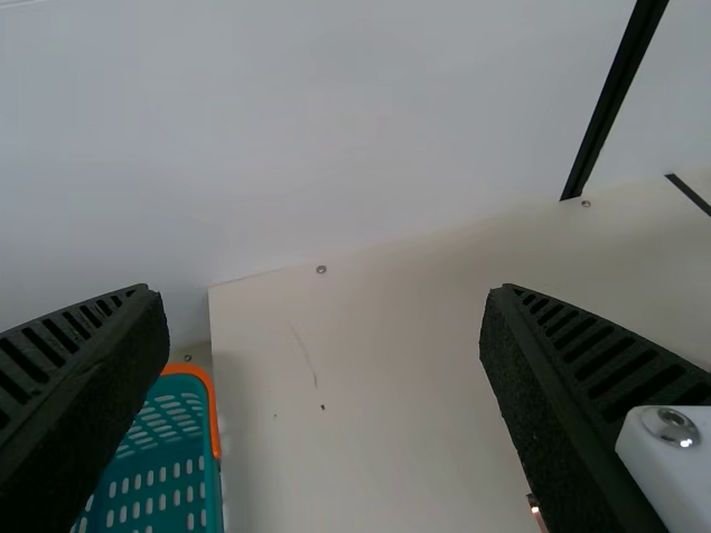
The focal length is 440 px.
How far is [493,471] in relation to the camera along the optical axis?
479 millimetres

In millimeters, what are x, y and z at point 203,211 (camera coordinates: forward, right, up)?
(546, -191, 70)

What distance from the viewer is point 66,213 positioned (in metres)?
0.497

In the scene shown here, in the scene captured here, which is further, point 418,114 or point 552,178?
point 552,178

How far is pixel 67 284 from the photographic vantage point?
58.0 centimetres

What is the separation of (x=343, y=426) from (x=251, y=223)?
0.283 metres

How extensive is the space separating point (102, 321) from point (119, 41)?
38.7cm

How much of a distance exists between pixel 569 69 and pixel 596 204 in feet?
0.851

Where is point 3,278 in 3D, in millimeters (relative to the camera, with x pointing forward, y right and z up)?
(544, -443, -15)

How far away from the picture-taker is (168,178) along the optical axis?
1.628 feet

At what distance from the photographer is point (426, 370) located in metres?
0.556

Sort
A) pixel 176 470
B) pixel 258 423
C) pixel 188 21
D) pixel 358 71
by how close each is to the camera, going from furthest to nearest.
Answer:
pixel 176 470 → pixel 258 423 → pixel 358 71 → pixel 188 21

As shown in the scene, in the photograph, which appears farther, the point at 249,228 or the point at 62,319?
the point at 249,228

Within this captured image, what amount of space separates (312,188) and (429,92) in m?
0.184

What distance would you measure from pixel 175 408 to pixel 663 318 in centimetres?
66.0

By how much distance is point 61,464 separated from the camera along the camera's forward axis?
7.2 centimetres

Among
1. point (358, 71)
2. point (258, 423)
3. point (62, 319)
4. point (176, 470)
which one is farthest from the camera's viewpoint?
point (176, 470)

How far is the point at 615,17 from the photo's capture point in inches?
19.28

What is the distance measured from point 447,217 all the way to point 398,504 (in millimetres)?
402

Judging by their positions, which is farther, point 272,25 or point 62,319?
point 272,25

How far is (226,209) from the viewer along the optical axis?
0.554 metres

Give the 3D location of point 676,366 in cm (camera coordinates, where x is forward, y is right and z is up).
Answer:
(7.7, 5.7, -1.8)

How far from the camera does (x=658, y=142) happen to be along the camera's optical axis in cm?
67.2
